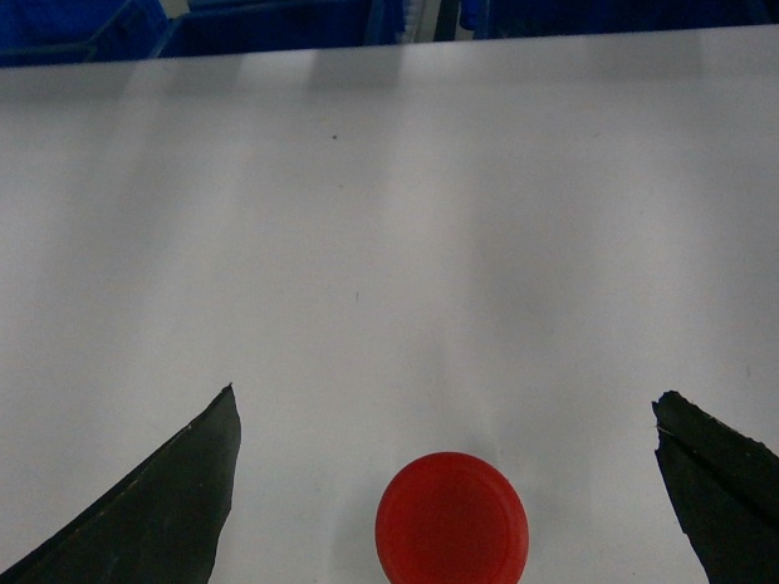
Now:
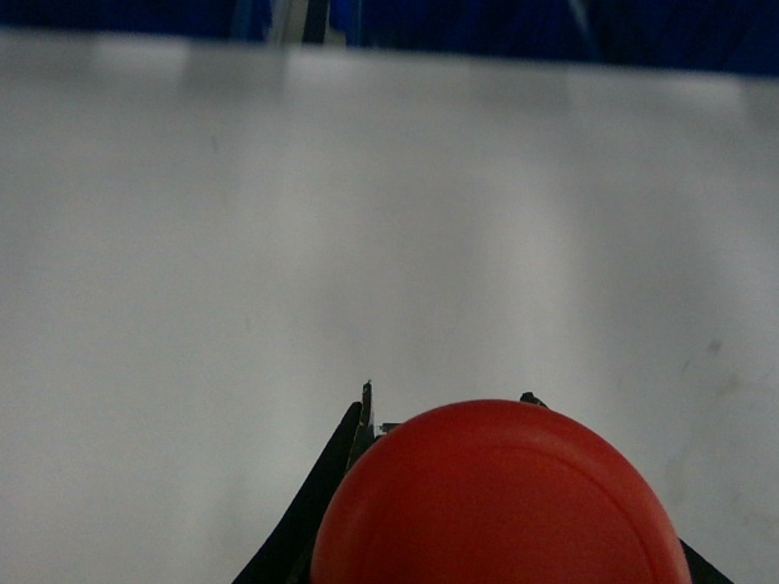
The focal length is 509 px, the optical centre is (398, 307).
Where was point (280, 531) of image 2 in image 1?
on the gripper
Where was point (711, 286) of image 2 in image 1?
out of view
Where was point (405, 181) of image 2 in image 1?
[514, 162]
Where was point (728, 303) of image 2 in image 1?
out of view
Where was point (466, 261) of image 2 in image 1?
[576, 239]
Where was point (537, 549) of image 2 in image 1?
on the gripper
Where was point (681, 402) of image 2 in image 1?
out of view
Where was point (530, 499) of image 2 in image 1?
on the gripper
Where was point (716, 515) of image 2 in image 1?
out of view
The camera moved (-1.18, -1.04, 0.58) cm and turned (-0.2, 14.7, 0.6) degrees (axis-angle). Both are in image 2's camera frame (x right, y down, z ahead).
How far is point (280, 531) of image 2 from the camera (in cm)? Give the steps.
Match in image 1: it moves with the camera, so can't triangulate
Depth by eye ≈ 6.4 cm
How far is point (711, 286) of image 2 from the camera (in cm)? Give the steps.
Match in image 1: out of view, so can't triangulate
Depth by eye ≈ 23.6 cm
